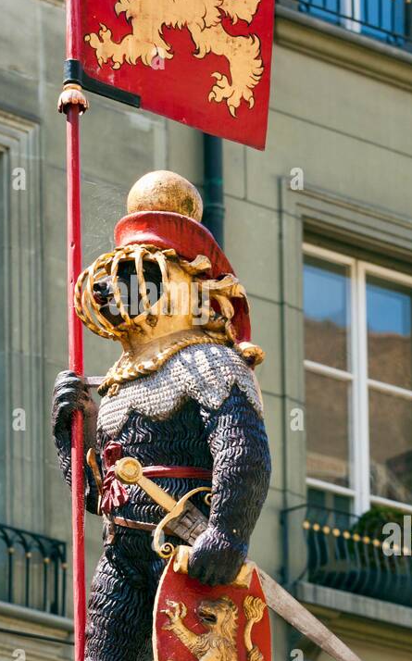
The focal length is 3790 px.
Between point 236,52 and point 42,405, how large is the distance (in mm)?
7843

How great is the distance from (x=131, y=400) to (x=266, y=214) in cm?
1079

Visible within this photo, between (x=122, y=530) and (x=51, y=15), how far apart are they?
10.1 meters

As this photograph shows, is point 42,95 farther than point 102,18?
Yes

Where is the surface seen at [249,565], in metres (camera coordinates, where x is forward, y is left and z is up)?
(11.45, -0.13, -0.71)

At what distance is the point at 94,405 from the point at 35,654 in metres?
8.29

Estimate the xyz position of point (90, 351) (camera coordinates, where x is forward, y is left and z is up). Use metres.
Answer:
(20.70, 0.63, -0.11)

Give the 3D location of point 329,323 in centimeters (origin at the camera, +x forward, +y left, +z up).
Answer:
(2309, -75, 4)

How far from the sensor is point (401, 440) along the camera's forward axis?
76.6ft

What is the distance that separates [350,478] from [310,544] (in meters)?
1.03

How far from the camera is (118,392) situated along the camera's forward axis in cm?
1180

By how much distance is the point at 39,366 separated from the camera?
68.4 feet

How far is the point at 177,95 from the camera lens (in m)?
12.9

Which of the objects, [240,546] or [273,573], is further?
[273,573]

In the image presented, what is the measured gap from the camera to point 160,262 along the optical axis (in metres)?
11.8

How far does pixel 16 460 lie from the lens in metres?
20.6

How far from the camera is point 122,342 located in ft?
39.2

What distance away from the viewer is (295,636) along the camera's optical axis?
2146 centimetres

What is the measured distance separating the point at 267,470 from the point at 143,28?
203 cm

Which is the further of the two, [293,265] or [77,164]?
[293,265]

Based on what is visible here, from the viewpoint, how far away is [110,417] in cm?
1177
